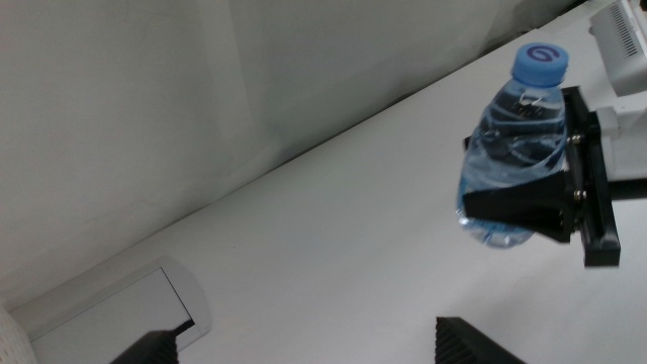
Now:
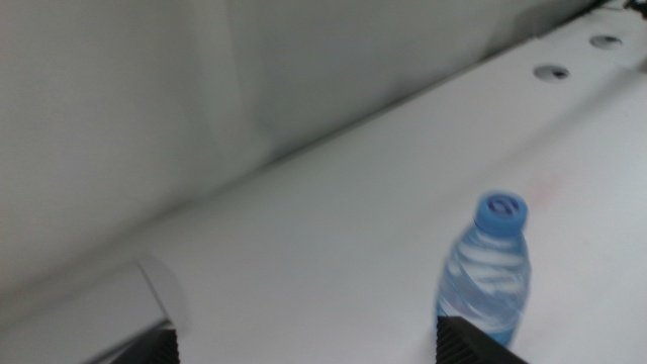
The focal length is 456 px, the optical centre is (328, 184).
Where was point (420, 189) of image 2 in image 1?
[425, 186]
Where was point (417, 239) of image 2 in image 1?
[423, 235]
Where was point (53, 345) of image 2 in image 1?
[85, 346]
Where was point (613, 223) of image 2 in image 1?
hidden
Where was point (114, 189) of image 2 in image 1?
[135, 198]
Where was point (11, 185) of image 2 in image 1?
[40, 200]
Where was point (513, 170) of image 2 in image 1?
hidden
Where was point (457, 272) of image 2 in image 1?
moved
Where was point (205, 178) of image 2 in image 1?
[219, 182]
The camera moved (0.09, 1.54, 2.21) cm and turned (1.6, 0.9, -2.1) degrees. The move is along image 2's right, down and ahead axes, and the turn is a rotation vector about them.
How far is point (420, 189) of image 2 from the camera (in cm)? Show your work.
Same point in image 1: (425, 186)
Lens distortion: small
Corrected for the turn = (425, 186) rotated by (-1.6, -0.9, 2.1) degrees = (417, 202)
Parallax in y = 202 - 189 = 13 px
Pixels from centre = 202 - 184 = 18 px
Depth = (focal length × move down - pixels from centre × move ahead) / parallax = (456 × 1.54 - 18 × 2.21) / 13 = (702.24 - 39.78) / 13 = 662.46 / 13 = 51.0 cm
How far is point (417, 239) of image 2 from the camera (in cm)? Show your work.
Same point in image 1: (423, 235)
Lens distortion: small
Corrected for the turn = (423, 235) rotated by (-1.6, -0.9, 2.1) degrees = (414, 251)
Parallax in y = 251 - 239 = 12 px
Pixels from centre = 251 - 184 = 67 px
Depth = (focal length × move down - pixels from centre × move ahead) / parallax = (456 × 1.54 - 67 × 2.21) / 12 = (702.24 - 148.07) / 12 = 554.17 / 12 = 46.2 cm
